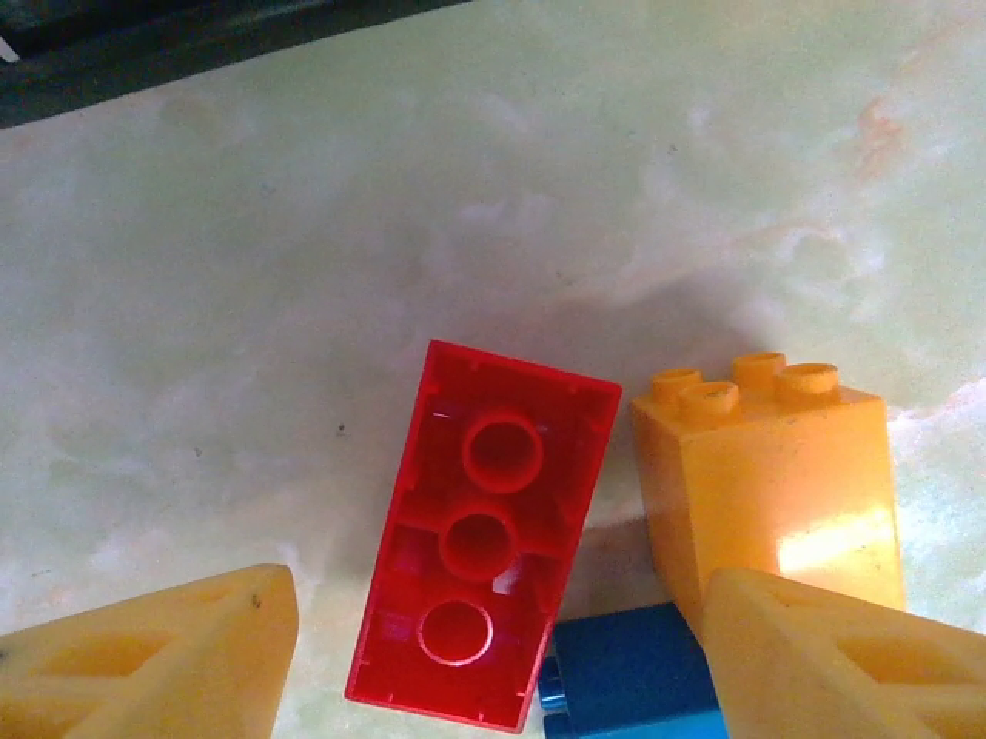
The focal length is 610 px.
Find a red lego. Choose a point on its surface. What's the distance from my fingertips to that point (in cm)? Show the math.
Where the fingertips would meet: at (499, 558), depth ≈ 9.5 cm
Red lego: at (509, 434), depth ≈ 10.2 cm
Ahead = object depth - fingertip depth = 10.2 - 9.5 = 0.7 cm
Right of the fingertips ≈ 0.2 cm
Down from the fingertips ≈ -1.9 cm
Distance = √(ahead² + right² + down²) = √(0.7² + 0.2² + (-1.9)²) = 2.0 cm
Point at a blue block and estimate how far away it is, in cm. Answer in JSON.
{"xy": [624, 676], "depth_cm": 10.8}
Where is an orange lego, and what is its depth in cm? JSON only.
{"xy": [764, 465], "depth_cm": 9.1}
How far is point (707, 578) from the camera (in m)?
0.094
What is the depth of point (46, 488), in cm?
11.9
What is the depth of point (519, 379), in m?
0.096
